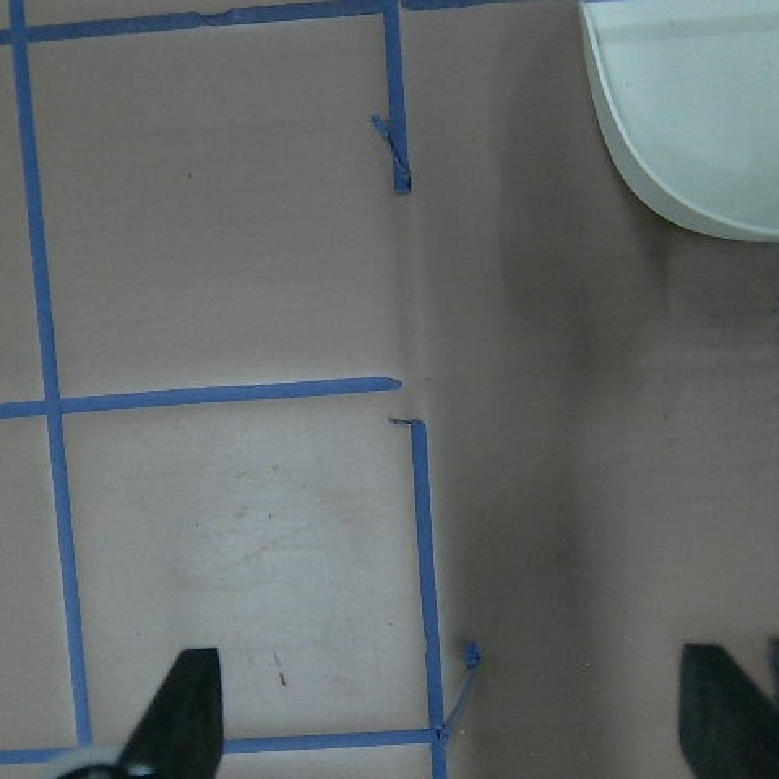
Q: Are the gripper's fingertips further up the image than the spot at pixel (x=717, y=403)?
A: no
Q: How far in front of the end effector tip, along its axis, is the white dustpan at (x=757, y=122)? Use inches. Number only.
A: 14
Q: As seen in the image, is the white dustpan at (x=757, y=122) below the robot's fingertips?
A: no
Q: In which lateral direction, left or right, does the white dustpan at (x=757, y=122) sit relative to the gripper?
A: right
